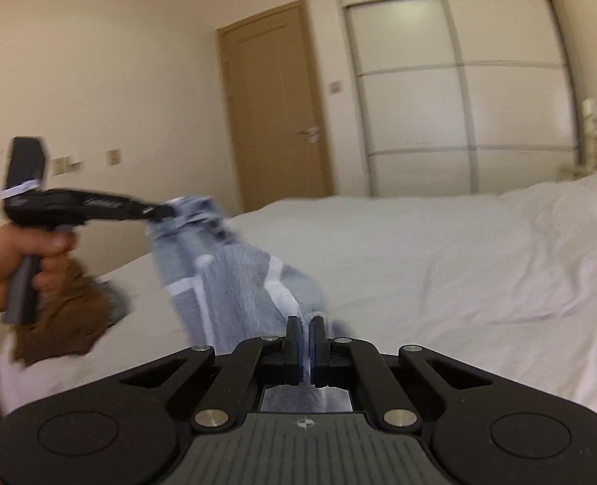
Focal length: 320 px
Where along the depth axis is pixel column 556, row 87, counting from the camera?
5.4 ft.
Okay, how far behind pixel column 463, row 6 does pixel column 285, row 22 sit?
2.0 ft.
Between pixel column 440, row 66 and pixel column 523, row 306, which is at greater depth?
Pixel column 440, row 66.
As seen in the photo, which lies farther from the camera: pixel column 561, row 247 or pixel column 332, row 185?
Pixel column 332, row 185.
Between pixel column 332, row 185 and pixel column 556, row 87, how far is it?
7.1 ft.
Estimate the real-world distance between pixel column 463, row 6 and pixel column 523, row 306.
8.7 ft.
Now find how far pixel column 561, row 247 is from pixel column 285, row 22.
9.3 ft.
